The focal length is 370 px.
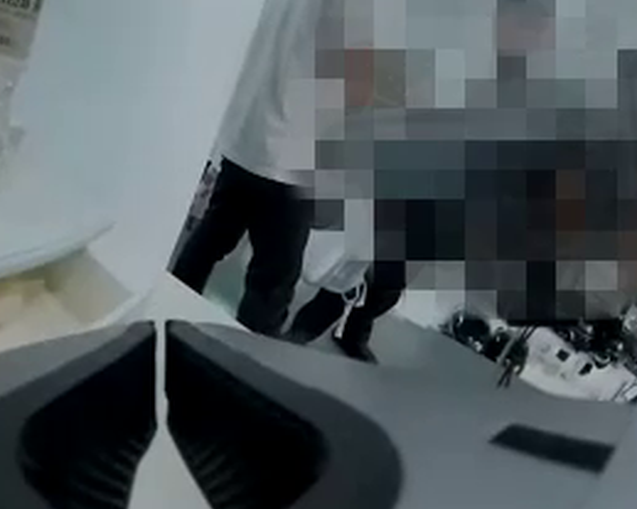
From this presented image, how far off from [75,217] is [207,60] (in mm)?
455

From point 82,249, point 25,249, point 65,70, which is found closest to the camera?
point 25,249

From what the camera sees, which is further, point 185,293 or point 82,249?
point 185,293

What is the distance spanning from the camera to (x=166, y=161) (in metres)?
0.61

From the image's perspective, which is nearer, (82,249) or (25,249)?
(25,249)

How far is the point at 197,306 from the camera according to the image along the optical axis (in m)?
0.39

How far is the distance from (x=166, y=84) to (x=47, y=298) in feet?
1.27

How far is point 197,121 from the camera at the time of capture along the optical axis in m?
0.65

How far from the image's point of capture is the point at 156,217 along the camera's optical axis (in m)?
0.69

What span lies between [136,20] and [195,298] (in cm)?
34.7

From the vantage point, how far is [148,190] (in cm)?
60.6

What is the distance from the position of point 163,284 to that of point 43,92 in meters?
0.25

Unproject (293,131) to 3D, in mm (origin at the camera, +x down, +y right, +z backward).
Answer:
(-279, -46, -845)

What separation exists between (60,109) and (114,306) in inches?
9.90

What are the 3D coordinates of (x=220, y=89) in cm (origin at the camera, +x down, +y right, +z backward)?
(-32.1, -17.8, -66.8)

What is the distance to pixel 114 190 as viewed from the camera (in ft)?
1.66

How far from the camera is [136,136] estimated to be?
1.593ft

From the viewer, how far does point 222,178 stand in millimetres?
998

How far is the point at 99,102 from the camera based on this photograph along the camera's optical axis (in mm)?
372

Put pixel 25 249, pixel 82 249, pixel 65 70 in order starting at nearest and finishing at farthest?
pixel 25 249 < pixel 82 249 < pixel 65 70

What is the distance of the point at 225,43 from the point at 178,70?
0.15 metres

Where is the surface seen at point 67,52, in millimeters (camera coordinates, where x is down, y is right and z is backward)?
(-205, -250, -283)
